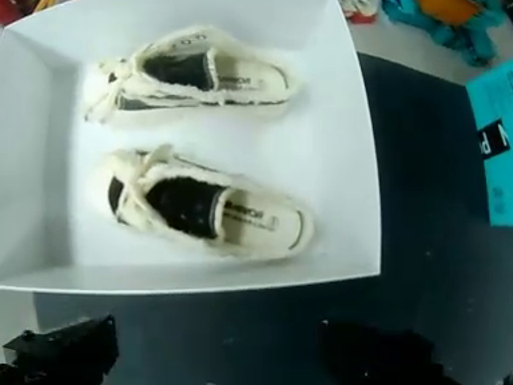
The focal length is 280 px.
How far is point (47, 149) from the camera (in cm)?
34.2
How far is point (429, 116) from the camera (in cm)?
34.7
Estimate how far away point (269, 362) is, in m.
0.347
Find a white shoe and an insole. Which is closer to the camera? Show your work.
White shoe: at (164, 195), depth ≈ 27.7 cm
Insole: at (257, 222), depth ≈ 31.7 cm
Compare the depths: 27.7 < 31.7
Closer: white shoe
